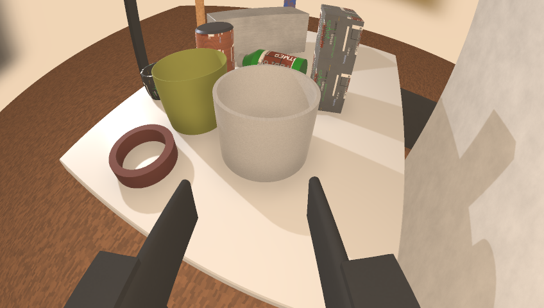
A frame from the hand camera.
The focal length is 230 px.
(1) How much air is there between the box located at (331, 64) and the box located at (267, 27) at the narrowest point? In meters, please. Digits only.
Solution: 0.16
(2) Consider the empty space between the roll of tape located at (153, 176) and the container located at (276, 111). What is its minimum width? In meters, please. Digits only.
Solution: 0.06
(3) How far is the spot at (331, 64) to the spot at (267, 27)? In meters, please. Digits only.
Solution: 0.24
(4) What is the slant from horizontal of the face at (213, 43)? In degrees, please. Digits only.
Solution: 90
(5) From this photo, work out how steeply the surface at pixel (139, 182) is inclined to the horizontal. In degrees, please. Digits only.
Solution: 90
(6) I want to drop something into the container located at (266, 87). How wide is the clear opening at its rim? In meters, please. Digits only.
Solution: 0.11
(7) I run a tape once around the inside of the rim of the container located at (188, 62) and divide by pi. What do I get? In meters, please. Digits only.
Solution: 0.11
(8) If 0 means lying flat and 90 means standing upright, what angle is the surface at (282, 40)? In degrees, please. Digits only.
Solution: 90
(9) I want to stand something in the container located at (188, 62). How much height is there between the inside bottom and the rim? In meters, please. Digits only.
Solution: 0.10
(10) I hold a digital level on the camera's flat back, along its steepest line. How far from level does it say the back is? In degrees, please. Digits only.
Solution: 43
